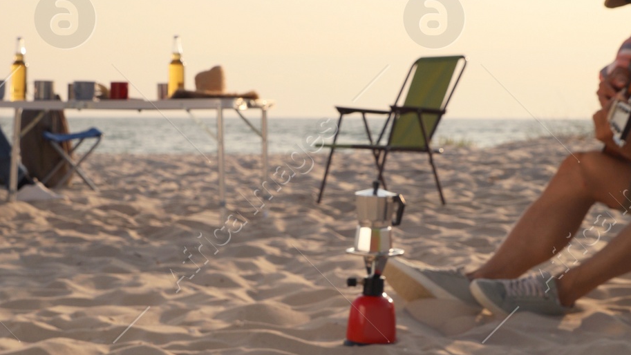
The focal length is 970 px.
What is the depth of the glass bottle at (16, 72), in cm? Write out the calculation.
Opposite edges: (18, 36), (18, 101)
True size ≈ 40.7 cm
Size in the image = 101 - 36 = 65 px
Distance from the camera = focal length * true size / size in the image = 970 * 40.7 / 65 = 607.4 cm
